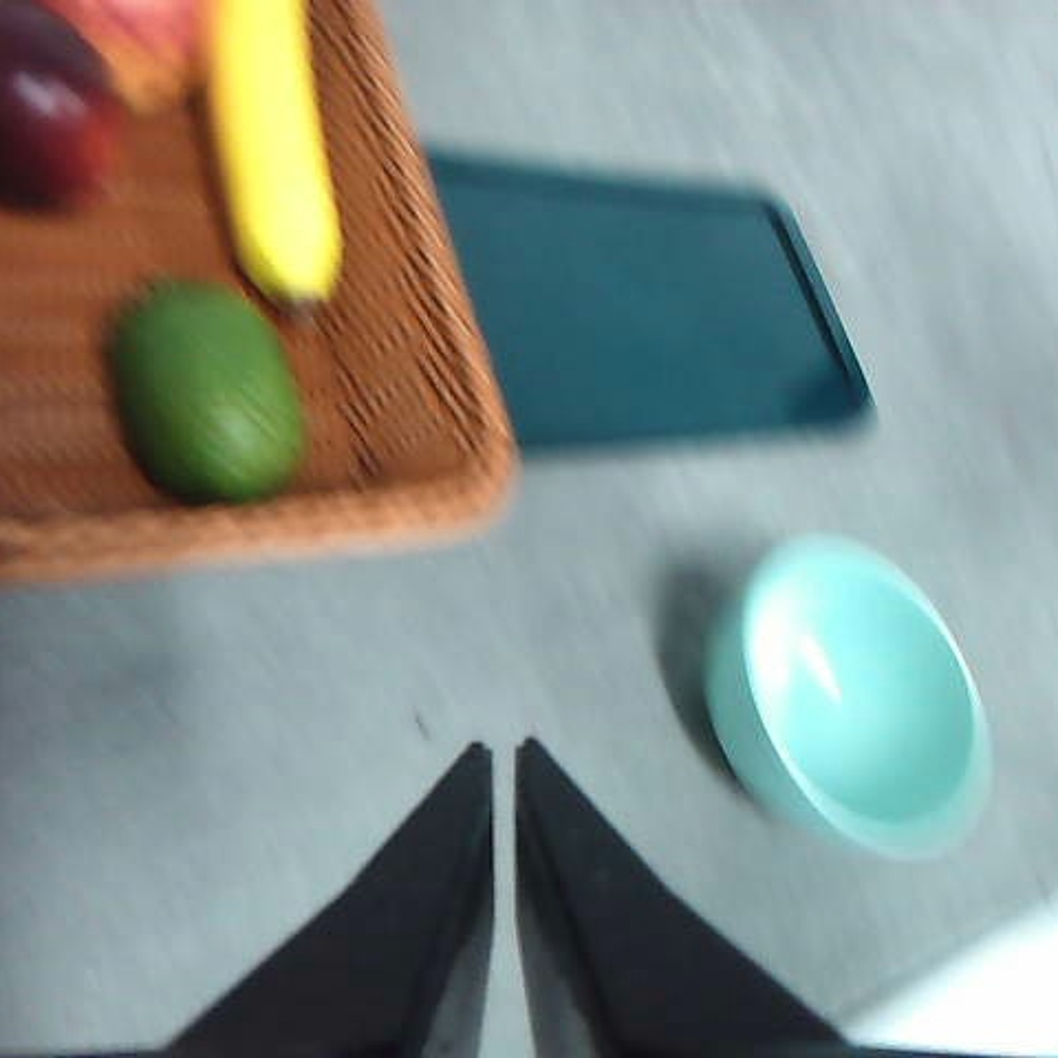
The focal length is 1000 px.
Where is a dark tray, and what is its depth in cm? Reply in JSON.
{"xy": [646, 298], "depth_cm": 51.2}
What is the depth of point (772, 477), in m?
0.505
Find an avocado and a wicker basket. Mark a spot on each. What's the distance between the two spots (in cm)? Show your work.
Avocado: at (212, 391), depth ≈ 30.4 cm
Wicker basket: at (424, 472), depth ≈ 36.3 cm
Difference across the image ≈ 6.3 cm
Depth difference = 36.3 - 30.4 = 5.9 cm
Distance = √(difference across the image² + depth difference²) = √(6.3² + 5.9²) = 8.6 cm
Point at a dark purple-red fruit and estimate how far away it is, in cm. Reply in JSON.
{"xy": [16, 109], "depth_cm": 31.8}
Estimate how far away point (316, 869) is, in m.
0.327
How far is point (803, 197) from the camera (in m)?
0.619
